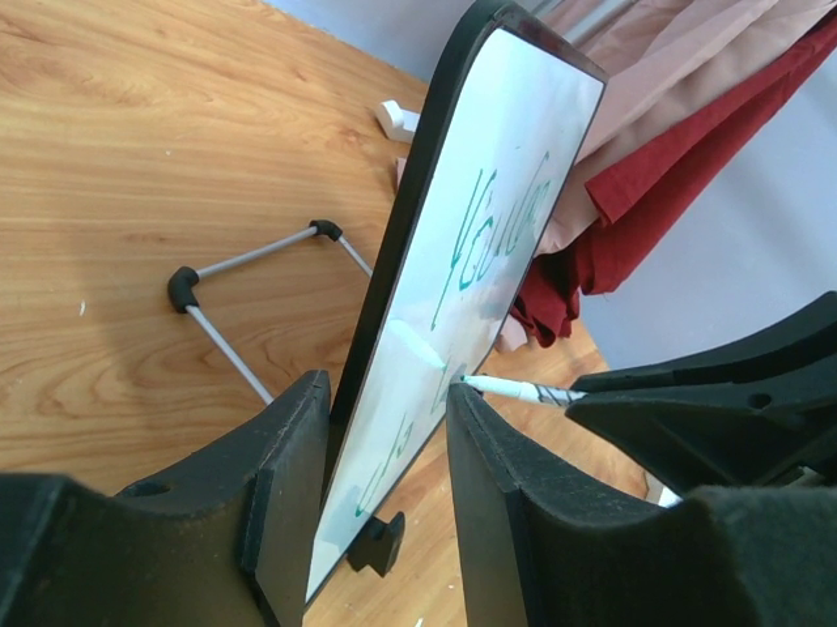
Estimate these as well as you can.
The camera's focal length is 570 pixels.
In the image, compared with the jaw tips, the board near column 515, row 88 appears higher.
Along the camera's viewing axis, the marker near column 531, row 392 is 11 in out.
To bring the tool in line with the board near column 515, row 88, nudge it right.
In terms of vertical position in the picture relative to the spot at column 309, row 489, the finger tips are further up.
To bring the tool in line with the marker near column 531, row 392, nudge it right.
